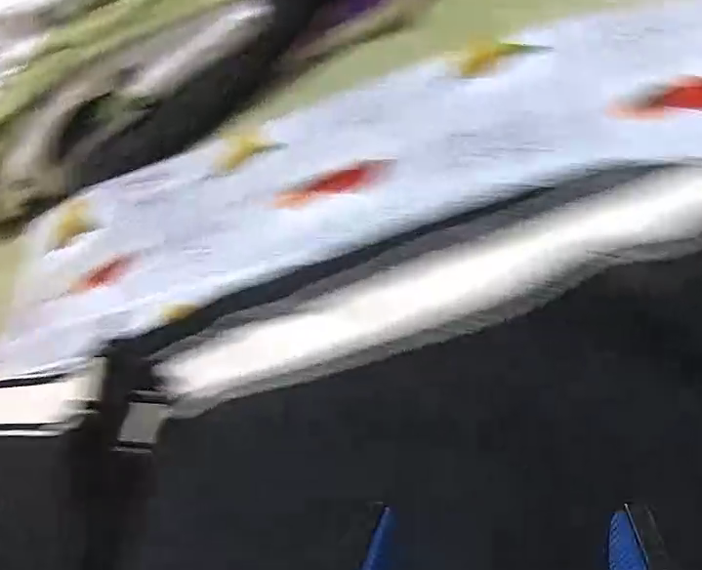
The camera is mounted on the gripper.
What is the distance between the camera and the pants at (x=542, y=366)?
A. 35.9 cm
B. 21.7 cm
B
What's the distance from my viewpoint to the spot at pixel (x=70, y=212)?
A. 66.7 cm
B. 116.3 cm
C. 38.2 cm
A
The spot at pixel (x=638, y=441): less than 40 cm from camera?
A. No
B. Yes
B
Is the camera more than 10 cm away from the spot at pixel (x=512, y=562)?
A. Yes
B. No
A
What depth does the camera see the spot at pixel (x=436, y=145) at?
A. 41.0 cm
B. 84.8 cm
A
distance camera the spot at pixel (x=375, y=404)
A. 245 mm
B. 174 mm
A
